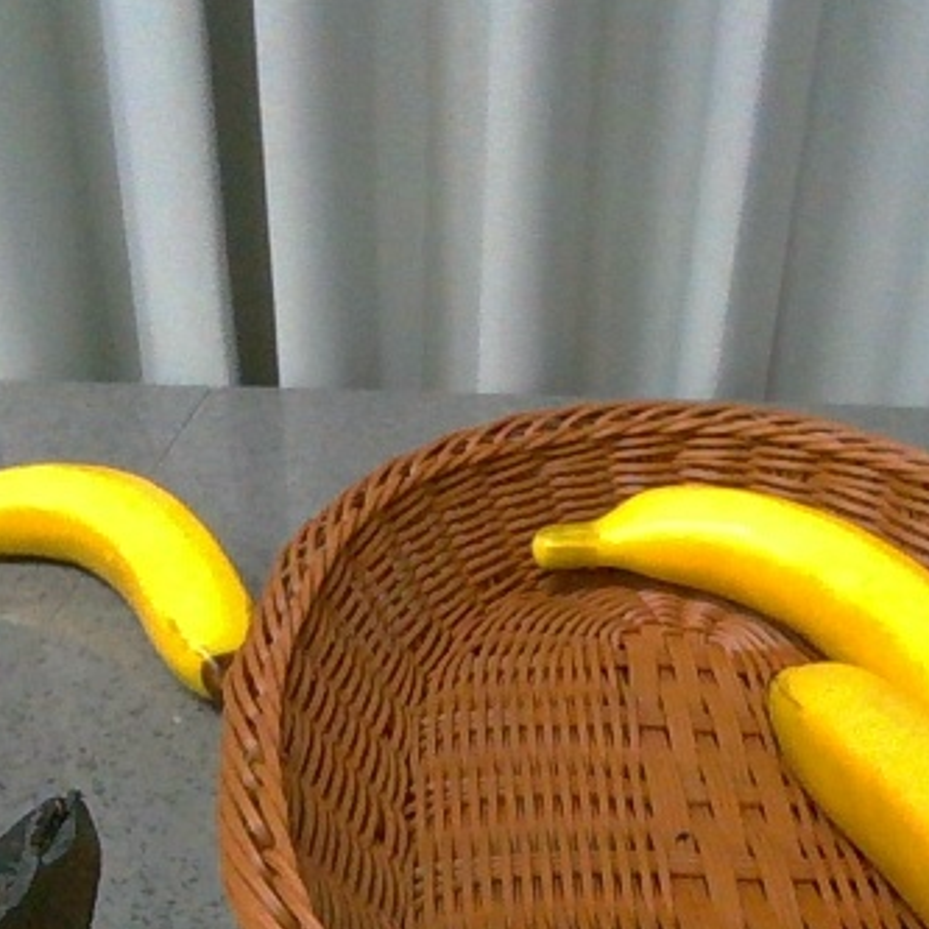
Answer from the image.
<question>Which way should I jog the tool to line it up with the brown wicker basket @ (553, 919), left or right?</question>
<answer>The brown wicker basket @ (553, 919)? right.</answer>
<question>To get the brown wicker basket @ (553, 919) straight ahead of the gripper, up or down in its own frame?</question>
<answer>It's down.</answer>
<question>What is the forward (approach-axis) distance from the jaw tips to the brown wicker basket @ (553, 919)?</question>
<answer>0.125 meters more.</answer>
